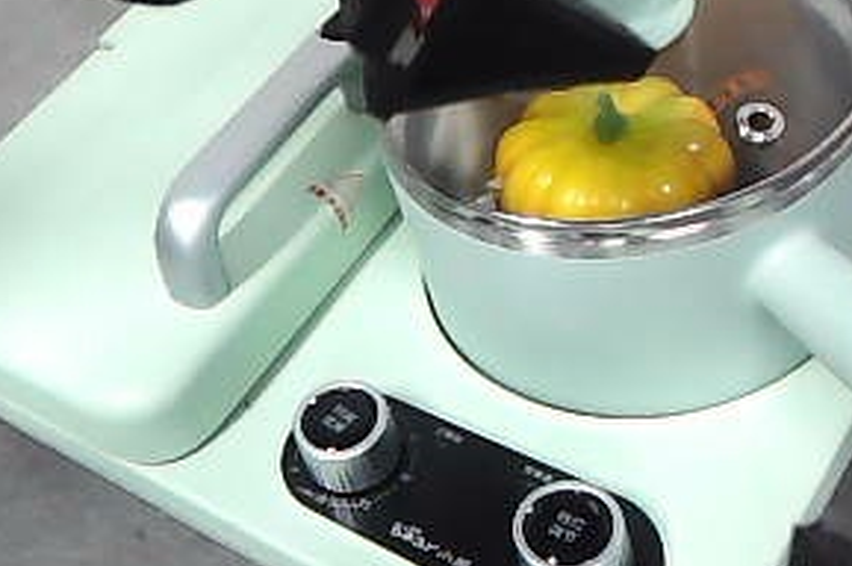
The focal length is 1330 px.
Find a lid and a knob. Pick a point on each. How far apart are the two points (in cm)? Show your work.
Lid: at (782, 45), depth ~ 42.5 cm
Knob: at (567, 532), depth ~ 39.3 cm
Offset in the image plane ~ 16.7 cm
Depth offset = 42.5 - 39.3 = 3.2 cm
Straight-line distance = sqrt(offset in the image plane**2 + depth offset**2) = sqrt(16.7**2 + 3.2**2) = 17.0 cm
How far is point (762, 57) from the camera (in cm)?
43.1
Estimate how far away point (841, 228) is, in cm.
39.4
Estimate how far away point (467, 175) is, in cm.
45.8
